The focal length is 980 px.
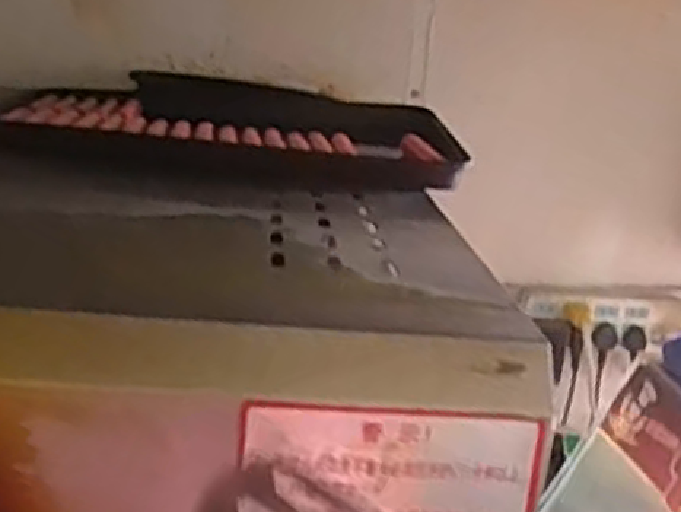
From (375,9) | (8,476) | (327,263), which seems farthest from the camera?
(375,9)

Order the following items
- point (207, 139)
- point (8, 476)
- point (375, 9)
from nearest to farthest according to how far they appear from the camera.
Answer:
point (8, 476) < point (207, 139) < point (375, 9)

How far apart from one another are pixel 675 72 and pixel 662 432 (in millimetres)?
599

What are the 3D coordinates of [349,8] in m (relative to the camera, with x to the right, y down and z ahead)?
(0.012, -0.321, 1.268)

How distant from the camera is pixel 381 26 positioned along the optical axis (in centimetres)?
126.7

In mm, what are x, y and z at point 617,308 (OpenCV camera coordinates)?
(380, 72, 1324)

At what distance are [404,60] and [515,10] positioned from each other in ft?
0.52

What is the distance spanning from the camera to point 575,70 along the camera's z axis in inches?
50.47

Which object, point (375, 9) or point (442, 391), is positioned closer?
point (442, 391)

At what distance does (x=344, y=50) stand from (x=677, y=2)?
1.417ft

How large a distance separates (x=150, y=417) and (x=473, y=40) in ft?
3.16

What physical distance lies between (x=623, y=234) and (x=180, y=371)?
1.01 metres

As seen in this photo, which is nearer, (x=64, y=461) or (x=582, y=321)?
(x=64, y=461)

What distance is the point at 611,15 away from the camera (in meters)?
1.26

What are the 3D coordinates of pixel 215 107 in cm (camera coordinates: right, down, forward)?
(-14.7, -17.5, 115.4)

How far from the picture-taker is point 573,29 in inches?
50.01

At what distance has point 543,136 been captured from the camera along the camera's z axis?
4.268 ft

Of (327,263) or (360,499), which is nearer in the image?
(360,499)

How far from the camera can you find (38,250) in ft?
1.77

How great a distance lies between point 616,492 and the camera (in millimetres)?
1034

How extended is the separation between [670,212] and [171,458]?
1042 mm

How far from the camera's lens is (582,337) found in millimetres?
1285

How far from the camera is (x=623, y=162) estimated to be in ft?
4.25
